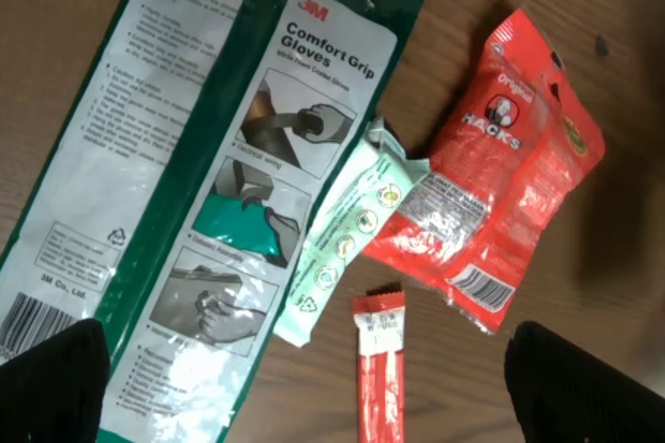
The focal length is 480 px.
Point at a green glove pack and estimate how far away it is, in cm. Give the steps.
Position in the image: (185, 179)
Edge pixels: (65, 126), (302, 241)
Apparent size = √((302 - 65)² + (241 - 126)²) = 263 px
Actual size ≈ 12.7 cm
Distance = focal length × actual size / apparent size = 480 × 12.7 / 263 = 23.2 cm
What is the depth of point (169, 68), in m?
0.23
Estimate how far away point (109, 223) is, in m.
0.23
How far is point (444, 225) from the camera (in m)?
0.26
